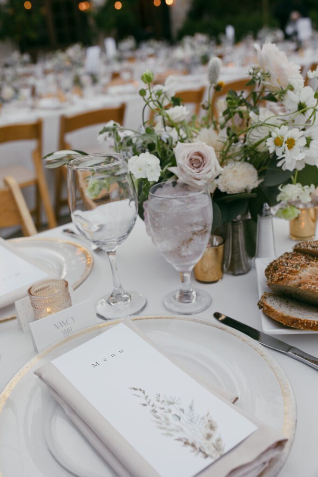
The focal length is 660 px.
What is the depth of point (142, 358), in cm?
76.0
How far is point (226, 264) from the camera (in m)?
0.999
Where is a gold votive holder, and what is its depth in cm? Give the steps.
Pixel: (211, 261)
Edges: (204, 282), (219, 235)
Span in pixels = sqrt((219 - 204)^2 + (282 - 235)^2) = 49 px
Actual span ≈ 7.1 cm
Depth = focal length * actual span / span in pixels = 660 * 7.1 / 49 = 95.6 cm
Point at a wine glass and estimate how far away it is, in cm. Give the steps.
Pixel: (105, 218)
Edges: (94, 155), (123, 315)
Span in pixels = sqrt((123 - 94)^2 + (315 - 155)^2) = 163 px
Actual span ≈ 21.9 cm
Depth = focal length * actual span / span in pixels = 660 * 21.9 / 163 = 88.7 cm
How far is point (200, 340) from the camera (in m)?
0.817
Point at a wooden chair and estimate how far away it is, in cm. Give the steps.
Pixel: (79, 125)
Edges: (55, 213), (122, 103)
Span in pixels = sqrt((122 - 55)^2 + (213 - 103)^2) = 129 px
Actual span ≈ 48.7 cm
Depth = focal length * actual span / span in pixels = 660 * 48.7 / 129 = 249.2 cm
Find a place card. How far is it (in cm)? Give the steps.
Pixel: (62, 324)
Edges: (33, 338), (94, 309)
Span in pixels = sqrt((94 - 33)^2 + (338 - 309)^2) = 68 px
Actual span ≈ 8.7 cm
Depth = focal length * actual span / span in pixels = 660 * 8.7 / 68 = 84.4 cm
